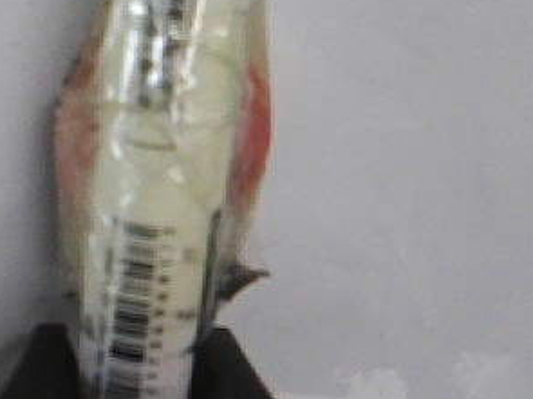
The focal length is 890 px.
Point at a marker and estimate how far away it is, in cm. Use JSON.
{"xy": [177, 105], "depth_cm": 9.0}
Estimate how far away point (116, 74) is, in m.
0.091
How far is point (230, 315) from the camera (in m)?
0.134
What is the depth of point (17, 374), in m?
0.098
